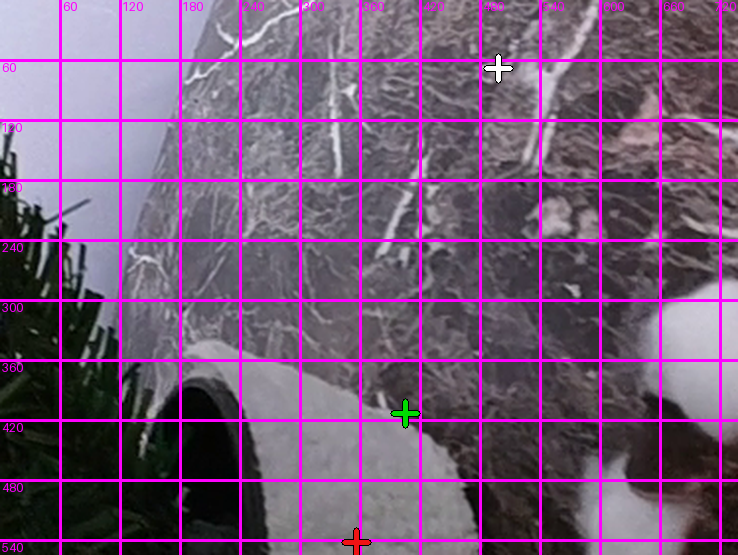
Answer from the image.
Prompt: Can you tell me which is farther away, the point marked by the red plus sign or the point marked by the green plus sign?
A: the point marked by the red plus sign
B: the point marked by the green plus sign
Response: B

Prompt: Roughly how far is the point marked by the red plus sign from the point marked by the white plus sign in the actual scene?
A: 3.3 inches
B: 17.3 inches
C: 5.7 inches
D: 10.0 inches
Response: C

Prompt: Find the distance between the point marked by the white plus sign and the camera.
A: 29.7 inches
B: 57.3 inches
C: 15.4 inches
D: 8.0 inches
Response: D

